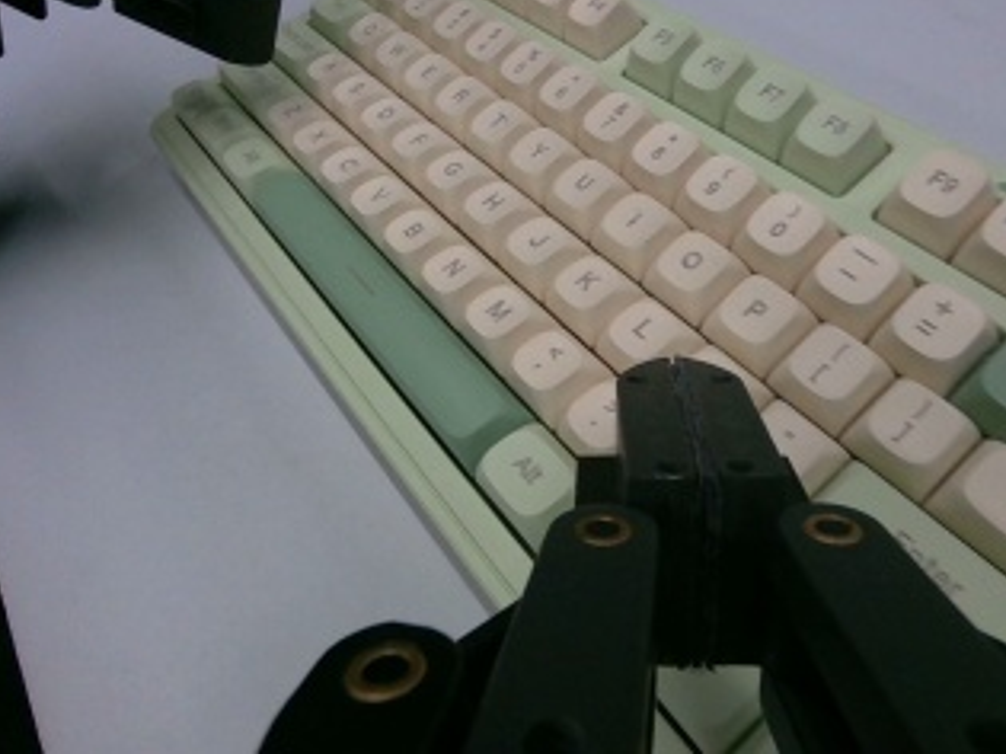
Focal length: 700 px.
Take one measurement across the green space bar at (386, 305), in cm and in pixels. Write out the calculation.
Physical span ≈ 1.6 cm
Edges: (356, 334), (407, 286)
Span in the image = √((407 − 356)² + (334 − 286)²) = 70 px
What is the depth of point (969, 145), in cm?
19.6
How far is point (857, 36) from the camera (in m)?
0.229
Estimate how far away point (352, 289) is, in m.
0.169
